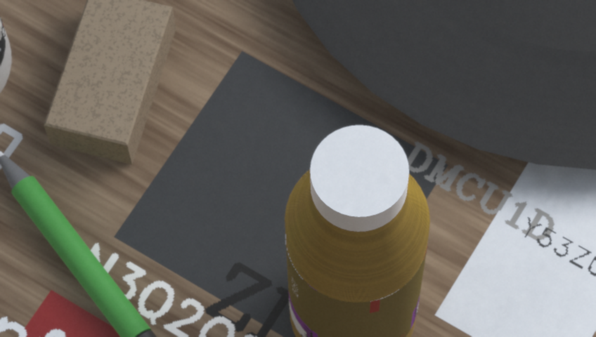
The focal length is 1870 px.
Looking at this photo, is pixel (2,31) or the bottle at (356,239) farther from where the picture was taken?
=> pixel (2,31)
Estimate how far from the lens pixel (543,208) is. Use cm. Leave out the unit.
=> 71.3
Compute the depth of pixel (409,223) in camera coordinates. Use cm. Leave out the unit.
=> 59.0
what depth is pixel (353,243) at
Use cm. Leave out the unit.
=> 58.2
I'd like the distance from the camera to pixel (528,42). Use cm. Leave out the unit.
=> 73.5
